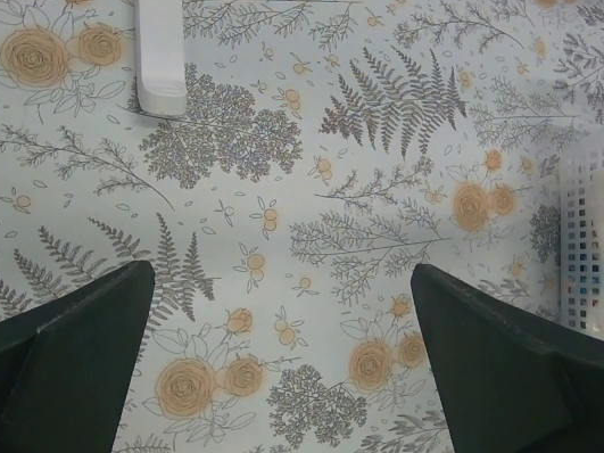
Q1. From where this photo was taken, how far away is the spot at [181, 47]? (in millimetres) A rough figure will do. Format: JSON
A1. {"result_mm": 298}

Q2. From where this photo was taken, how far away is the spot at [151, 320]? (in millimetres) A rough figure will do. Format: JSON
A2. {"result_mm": 296}

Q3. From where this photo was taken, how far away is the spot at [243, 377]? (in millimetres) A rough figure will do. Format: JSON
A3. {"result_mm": 319}

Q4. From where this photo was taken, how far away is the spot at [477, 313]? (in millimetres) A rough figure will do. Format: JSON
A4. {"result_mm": 104}

